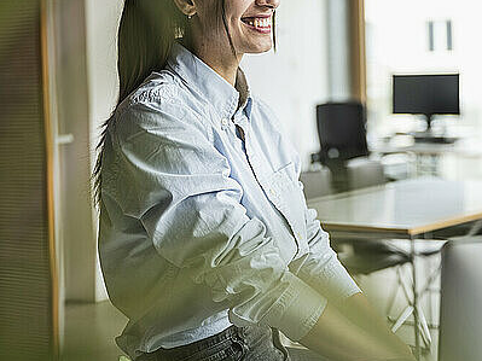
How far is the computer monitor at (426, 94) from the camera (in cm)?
616.8
